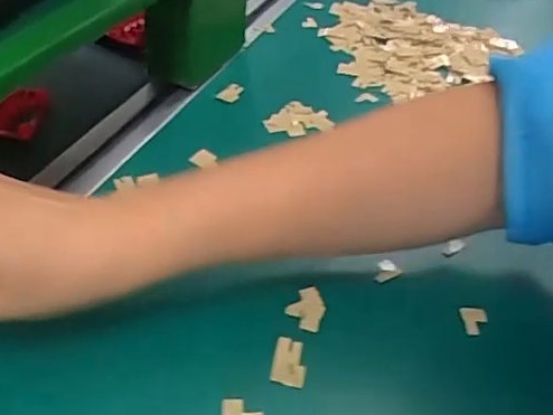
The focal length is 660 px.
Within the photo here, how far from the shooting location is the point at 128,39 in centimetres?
53.8

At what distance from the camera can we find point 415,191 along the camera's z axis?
1.077ft

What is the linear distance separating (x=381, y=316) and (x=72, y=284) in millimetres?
171

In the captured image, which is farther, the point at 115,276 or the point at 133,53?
the point at 133,53

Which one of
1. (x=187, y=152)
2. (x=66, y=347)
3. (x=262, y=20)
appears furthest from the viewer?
(x=262, y=20)

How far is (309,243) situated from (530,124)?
0.12 metres

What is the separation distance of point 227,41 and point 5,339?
31.8cm

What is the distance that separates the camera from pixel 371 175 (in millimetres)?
325

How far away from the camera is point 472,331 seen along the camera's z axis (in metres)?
0.36

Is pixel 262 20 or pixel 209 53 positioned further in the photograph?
pixel 262 20

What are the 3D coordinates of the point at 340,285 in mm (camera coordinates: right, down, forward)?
(37, 45, 375)

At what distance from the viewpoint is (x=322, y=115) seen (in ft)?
1.65

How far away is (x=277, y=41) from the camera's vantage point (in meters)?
0.58

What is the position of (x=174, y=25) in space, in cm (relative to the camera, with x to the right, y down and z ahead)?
(-7.6, -13.5, 48.5)

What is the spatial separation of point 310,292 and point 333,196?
68 mm

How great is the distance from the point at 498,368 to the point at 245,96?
27.4 centimetres

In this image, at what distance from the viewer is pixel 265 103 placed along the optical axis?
51.3cm

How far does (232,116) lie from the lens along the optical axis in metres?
0.49

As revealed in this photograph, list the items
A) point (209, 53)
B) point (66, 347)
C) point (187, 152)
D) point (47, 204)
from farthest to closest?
point (209, 53)
point (187, 152)
point (66, 347)
point (47, 204)

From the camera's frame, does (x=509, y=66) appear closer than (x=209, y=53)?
Yes

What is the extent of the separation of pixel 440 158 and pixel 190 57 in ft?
0.85

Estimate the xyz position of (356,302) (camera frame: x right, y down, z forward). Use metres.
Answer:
(0.045, 0.054, 0.370)

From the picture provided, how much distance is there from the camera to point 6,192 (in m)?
0.28
